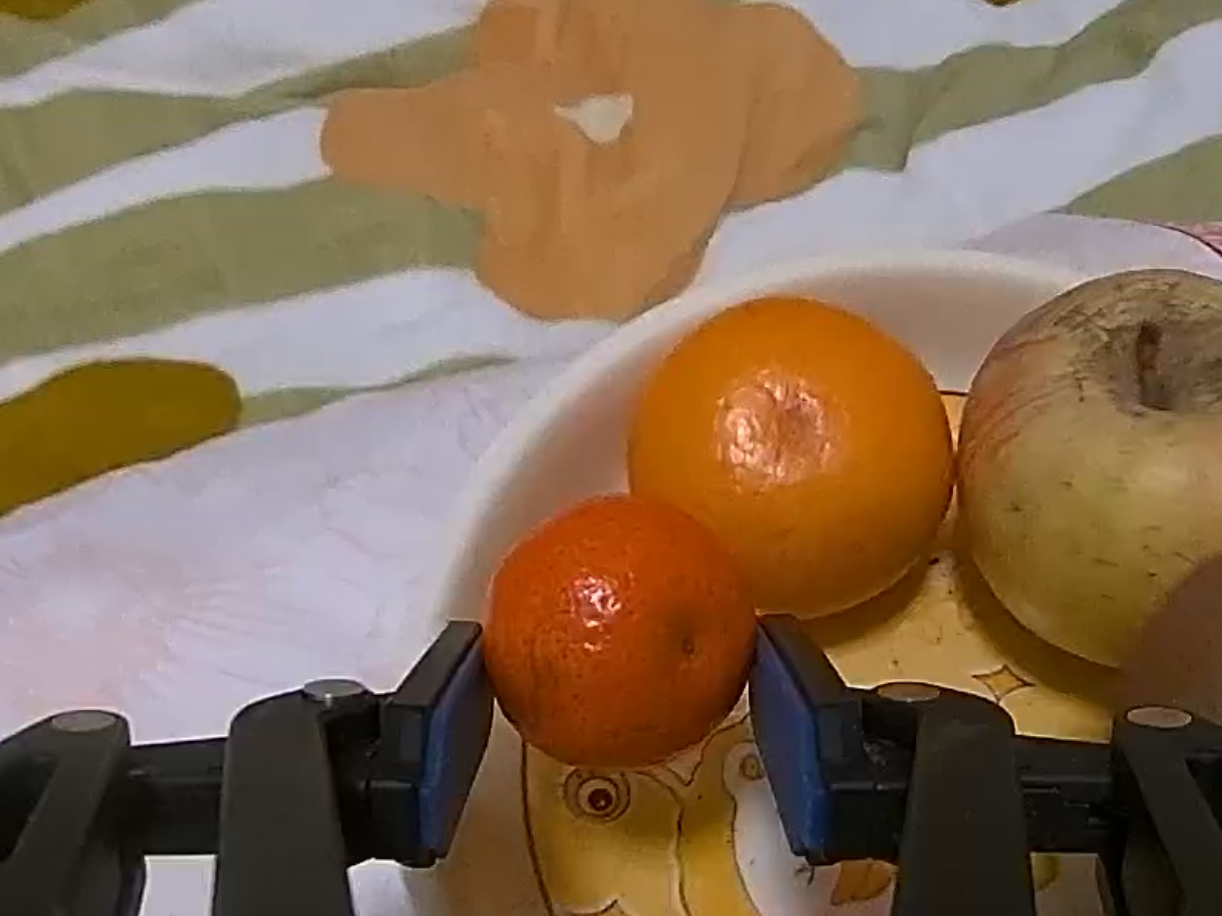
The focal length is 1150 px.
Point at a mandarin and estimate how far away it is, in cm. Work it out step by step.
Location: (792, 426)
Opposite edges: (684, 336), (921, 562)
Apparent size = sqrt((921 - 684)^2 + (562 - 336)^2) = 327 px
Real size ≈ 5.9 cm
Depth = focal length * real size / apparent size = 1150 * 5.9 / 327 = 20.7 cm
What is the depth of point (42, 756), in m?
0.089
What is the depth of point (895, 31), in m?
0.625
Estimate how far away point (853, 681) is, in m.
0.209
